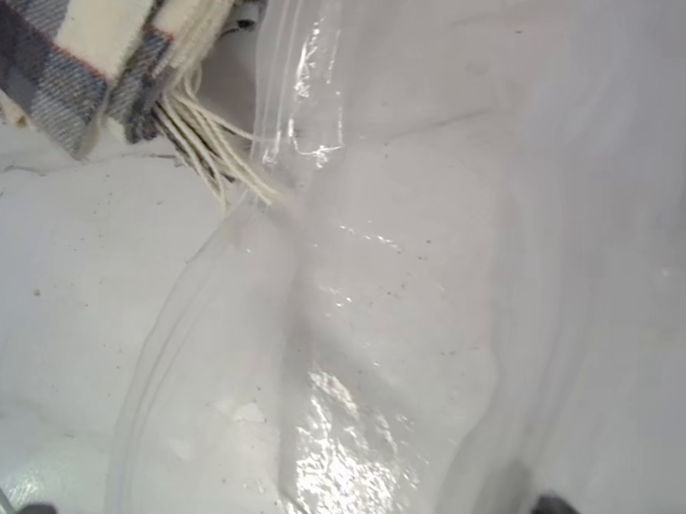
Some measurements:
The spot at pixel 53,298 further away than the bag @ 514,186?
Yep
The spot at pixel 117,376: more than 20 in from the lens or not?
Nope
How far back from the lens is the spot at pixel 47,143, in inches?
About 15.1 in
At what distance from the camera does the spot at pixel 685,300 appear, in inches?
About 9.4 in
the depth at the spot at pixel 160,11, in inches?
About 10.0 in
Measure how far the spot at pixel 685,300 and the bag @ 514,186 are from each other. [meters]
About 0.084 m
